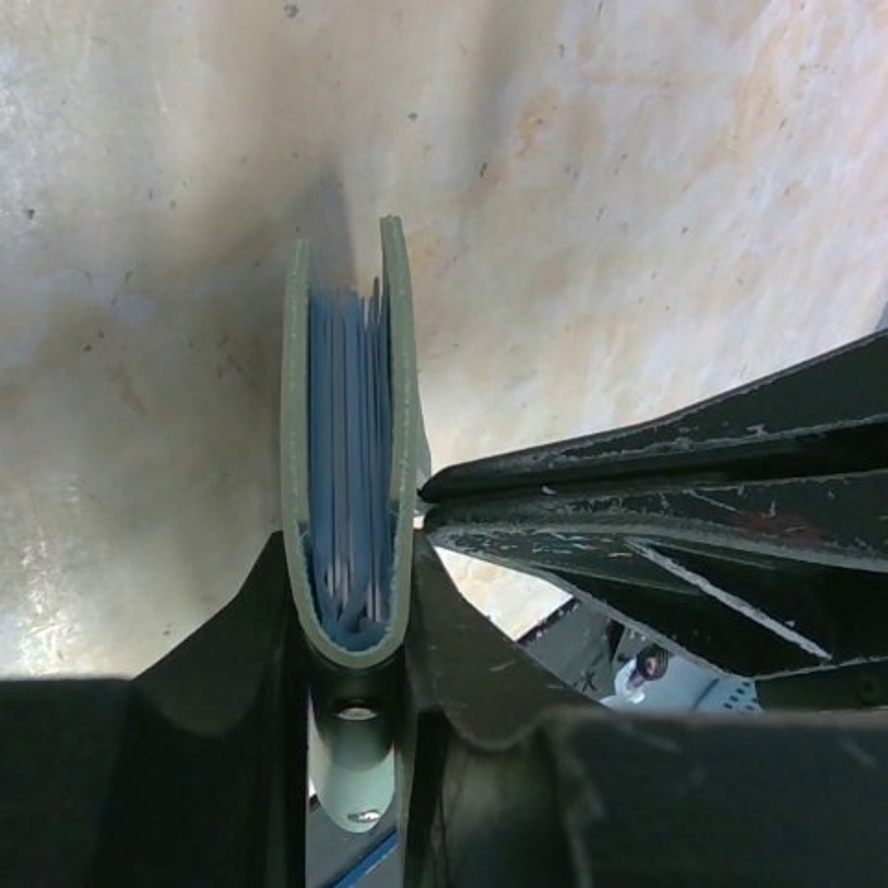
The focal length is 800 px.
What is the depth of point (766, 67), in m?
0.254
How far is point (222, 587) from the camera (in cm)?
17.7
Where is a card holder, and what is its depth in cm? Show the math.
Location: (398, 370)
Endpoints: (282, 525), (413, 525)
Size in pixels = 413 - 282 = 131 px
Physical size ≈ 1.7 cm
Distance from the camera = focal length × physical size / size in pixels = 800 × 1.7 / 131 = 10.4 cm
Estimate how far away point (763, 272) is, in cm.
34.6
